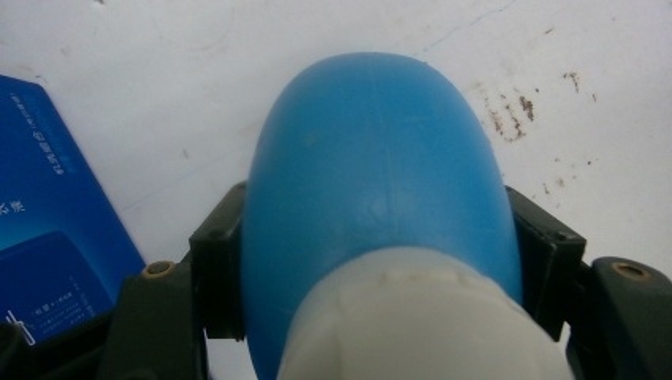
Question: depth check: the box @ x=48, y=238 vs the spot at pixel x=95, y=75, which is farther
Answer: I think the spot at pixel x=95, y=75.

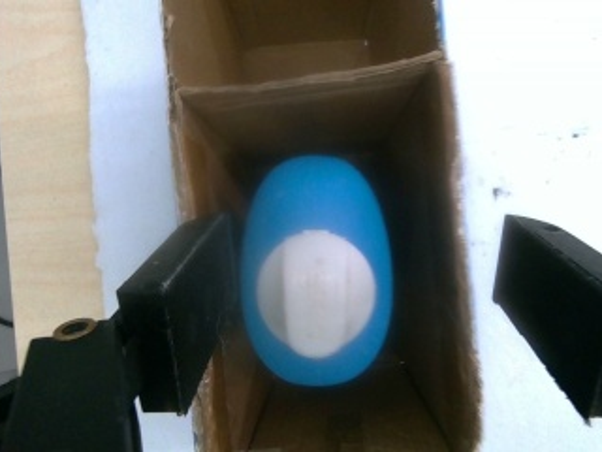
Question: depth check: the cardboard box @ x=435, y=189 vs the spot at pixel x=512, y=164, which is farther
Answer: I think the spot at pixel x=512, y=164.

